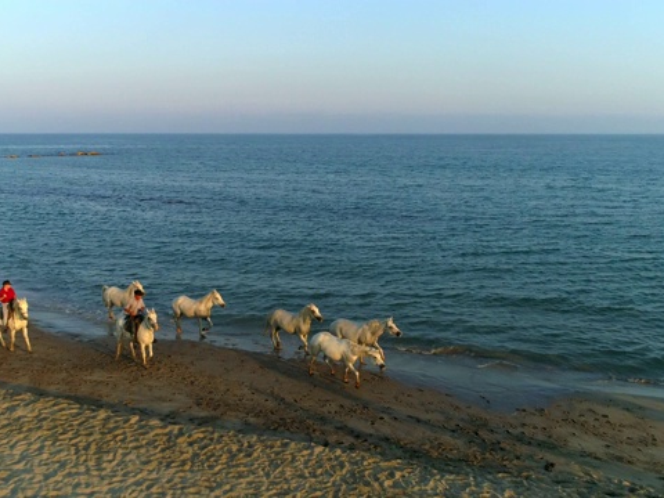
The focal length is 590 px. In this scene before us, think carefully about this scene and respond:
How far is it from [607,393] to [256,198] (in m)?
48.3

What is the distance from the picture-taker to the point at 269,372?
57.5 ft

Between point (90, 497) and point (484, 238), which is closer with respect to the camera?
point (90, 497)

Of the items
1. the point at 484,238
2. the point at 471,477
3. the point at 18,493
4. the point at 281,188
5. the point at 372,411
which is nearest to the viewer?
the point at 18,493

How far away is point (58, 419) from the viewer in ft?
42.3

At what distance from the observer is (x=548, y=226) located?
44.3 meters

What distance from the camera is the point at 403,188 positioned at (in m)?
71.6

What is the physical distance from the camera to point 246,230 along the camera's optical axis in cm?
4286

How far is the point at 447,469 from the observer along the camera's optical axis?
1212 cm

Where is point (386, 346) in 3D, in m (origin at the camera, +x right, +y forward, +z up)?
(1.89, 20.80, -3.39)

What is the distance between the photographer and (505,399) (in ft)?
55.1

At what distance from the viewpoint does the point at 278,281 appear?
29.0 meters

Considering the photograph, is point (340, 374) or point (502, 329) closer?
point (340, 374)

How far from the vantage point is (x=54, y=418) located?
42.5ft

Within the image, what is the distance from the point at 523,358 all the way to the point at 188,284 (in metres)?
15.9

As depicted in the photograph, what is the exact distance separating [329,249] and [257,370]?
19117 millimetres

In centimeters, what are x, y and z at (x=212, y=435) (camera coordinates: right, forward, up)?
(-261, 1283, -406)

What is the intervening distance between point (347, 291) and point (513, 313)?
7.33 meters

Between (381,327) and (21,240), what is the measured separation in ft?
103

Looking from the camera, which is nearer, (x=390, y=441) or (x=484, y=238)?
(x=390, y=441)

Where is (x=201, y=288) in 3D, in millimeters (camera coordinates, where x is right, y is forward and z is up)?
(-6203, 27873, -1869)

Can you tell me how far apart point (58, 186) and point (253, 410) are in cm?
7060

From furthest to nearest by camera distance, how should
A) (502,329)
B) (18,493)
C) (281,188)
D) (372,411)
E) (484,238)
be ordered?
(281,188) → (484,238) → (502,329) → (372,411) → (18,493)
